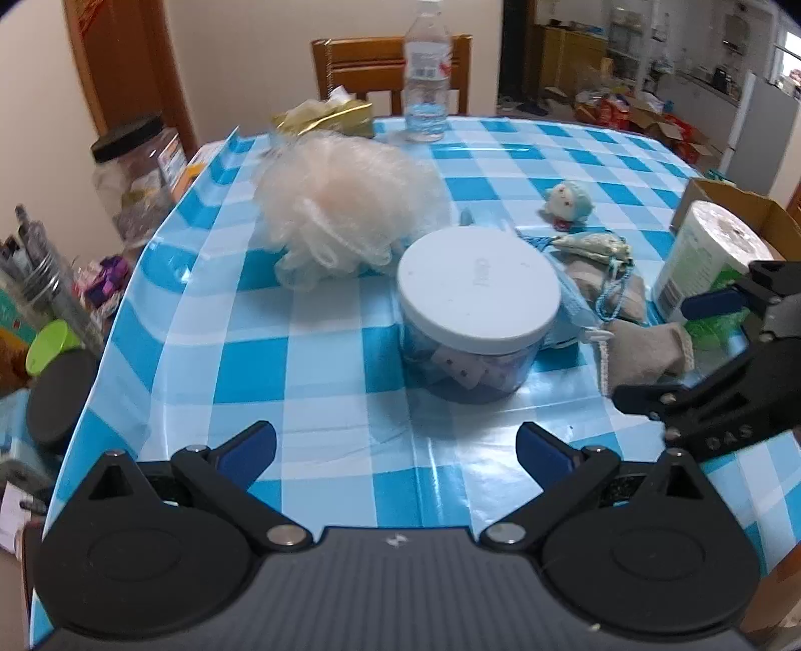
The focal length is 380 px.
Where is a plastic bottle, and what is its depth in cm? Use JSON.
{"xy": [429, 46], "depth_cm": 38.1}
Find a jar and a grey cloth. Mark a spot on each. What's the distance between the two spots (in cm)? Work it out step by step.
Jar: pixel (479, 297), depth ≈ 20.4 cm
Grey cloth: pixel (638, 355), depth ≈ 23.4 cm
Difference in the image plane ≈ 13.7 cm
Depth difference = 23.4 - 20.4 = 3.0 cm
Distance = √(difference in the image plane² + depth difference²) = √(13.7² + 3.0²) = 14.0 cm
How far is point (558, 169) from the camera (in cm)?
45.7
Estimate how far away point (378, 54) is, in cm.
72.8
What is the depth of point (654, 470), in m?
0.070
